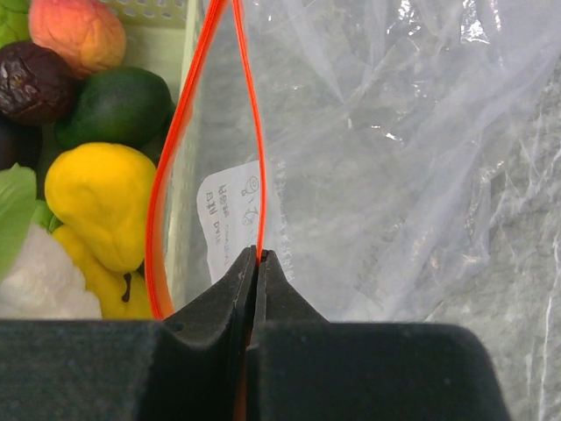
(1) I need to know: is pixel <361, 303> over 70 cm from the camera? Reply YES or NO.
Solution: NO
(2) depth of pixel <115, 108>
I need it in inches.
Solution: 9.9
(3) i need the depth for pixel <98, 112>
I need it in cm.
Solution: 25.1
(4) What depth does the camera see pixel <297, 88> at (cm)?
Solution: 31.7
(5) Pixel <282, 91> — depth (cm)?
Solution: 31.7
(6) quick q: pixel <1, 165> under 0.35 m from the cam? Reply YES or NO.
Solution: YES
